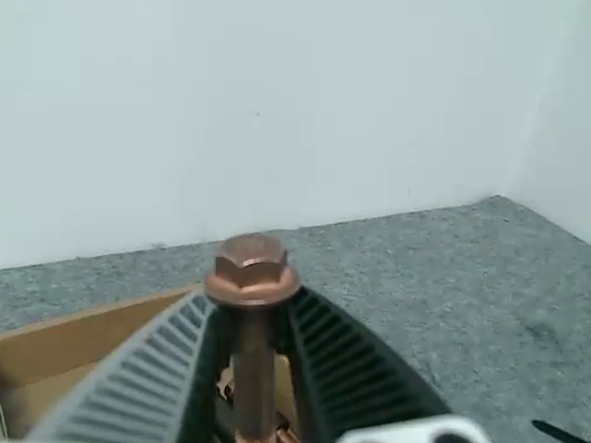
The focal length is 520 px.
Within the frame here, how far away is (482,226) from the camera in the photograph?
2.123 ft

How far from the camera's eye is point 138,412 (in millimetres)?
80

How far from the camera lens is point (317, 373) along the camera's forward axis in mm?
93

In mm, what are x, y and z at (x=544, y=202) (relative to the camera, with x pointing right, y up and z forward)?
(352, 27, 733)

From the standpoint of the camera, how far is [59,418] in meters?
0.079

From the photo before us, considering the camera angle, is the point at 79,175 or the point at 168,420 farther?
the point at 79,175

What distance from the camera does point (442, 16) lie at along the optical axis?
0.540m

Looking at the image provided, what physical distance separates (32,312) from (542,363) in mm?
420

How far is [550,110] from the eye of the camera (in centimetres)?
69.7

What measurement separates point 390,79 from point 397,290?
0.224m

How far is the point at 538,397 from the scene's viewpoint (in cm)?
41.7

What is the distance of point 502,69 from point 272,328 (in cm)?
60.8

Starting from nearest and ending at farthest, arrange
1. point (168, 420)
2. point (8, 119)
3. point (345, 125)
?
point (168, 420)
point (8, 119)
point (345, 125)

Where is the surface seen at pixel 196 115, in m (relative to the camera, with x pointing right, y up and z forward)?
(-0.088, 0.095, 0.460)

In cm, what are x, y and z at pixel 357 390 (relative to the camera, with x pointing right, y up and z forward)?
(1.0, -2.8, 8.7)

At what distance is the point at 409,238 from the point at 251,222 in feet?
0.603

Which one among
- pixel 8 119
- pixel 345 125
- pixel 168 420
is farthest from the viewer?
pixel 345 125

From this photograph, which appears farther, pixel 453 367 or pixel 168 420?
pixel 453 367

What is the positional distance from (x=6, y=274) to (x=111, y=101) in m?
0.168

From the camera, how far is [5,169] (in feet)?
1.319

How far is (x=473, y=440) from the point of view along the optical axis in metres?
0.076

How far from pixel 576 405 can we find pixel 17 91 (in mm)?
490

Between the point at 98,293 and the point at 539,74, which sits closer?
the point at 98,293
